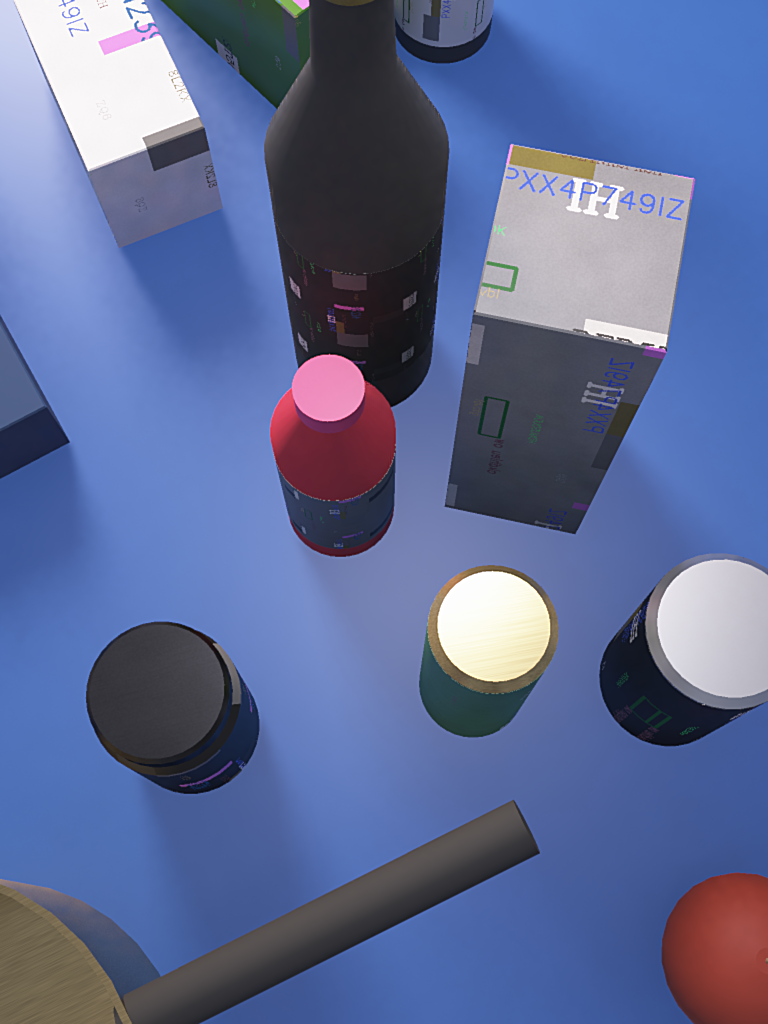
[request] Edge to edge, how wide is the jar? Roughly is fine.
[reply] Measured across, the jar comes to 6 centimeters.
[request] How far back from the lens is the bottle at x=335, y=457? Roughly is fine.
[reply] From the viewpoint of this photo, the bottle at x=335, y=457 is 52 centimeters away.
